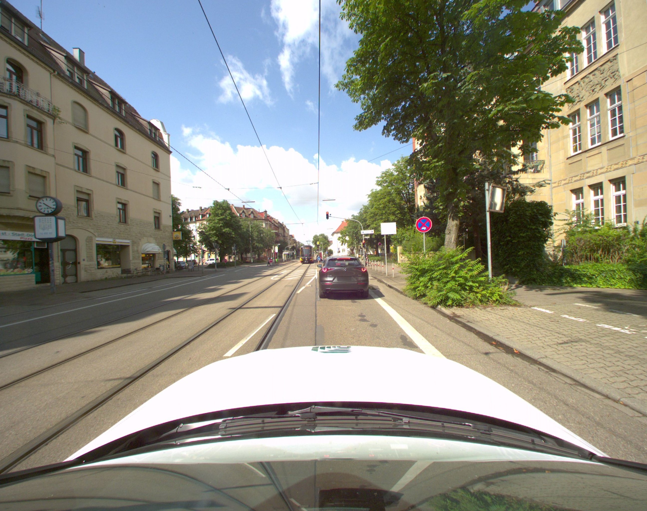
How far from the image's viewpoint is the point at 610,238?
1039 cm

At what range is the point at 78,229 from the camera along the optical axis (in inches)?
731

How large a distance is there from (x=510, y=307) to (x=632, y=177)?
10704 millimetres

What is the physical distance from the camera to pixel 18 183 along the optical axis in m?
14.0

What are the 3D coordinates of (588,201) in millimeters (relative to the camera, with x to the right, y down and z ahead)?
(13218, -2639, 12275)

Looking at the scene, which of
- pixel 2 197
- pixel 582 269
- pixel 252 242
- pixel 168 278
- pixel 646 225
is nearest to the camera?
pixel 582 269

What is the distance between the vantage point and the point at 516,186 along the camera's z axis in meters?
12.8

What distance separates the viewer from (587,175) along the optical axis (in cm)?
1224

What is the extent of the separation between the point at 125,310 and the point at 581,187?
21.2 m

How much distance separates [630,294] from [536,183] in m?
8.08

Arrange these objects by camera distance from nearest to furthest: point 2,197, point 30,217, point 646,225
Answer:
1. point 646,225
2. point 2,197
3. point 30,217

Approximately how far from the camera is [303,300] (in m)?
8.32

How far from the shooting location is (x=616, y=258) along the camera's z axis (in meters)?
10.7

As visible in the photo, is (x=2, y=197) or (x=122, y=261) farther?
(x=122, y=261)

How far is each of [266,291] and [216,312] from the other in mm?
3594

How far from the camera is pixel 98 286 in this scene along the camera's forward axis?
1666cm

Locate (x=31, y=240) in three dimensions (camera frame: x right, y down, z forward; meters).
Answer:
(-18.64, -0.87, 15.21)

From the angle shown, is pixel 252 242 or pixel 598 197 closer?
pixel 598 197

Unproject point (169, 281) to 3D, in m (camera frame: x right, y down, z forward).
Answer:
(-13.52, 2.31, 20.67)

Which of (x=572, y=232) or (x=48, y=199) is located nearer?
(x=572, y=232)

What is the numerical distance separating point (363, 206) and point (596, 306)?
51.1 metres

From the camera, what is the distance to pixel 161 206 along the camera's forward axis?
29.0 meters

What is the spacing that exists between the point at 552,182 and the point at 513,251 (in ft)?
28.3
